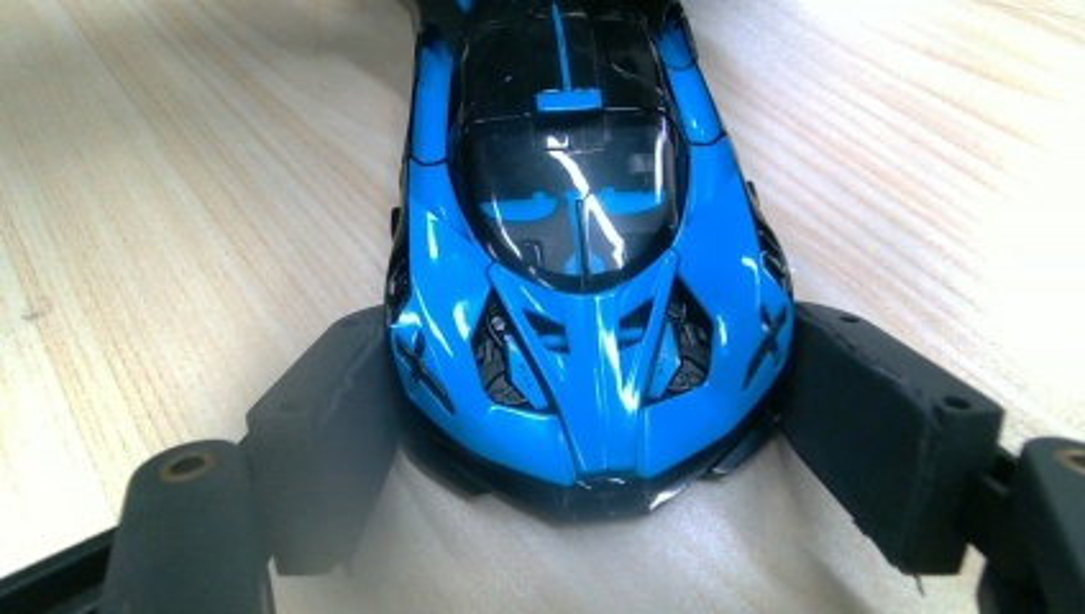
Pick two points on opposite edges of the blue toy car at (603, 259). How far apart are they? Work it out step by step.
Actual size ≈ 6.0 cm
Endpoints: (392, 259), (784, 259)
Size in the image = 784 - 392 = 392 px
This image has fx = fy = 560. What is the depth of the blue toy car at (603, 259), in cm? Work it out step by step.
Distance = focal length * actual size / size in the image = 560 * 6.0 / 392 = 8.6 cm
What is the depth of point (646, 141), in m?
0.09
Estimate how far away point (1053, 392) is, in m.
0.10
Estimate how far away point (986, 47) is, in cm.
15.7
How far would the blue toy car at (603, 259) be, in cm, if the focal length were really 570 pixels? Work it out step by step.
Distance = focal length * actual size / size in the image = 570 * 6.0 / 392 = 8.7 cm
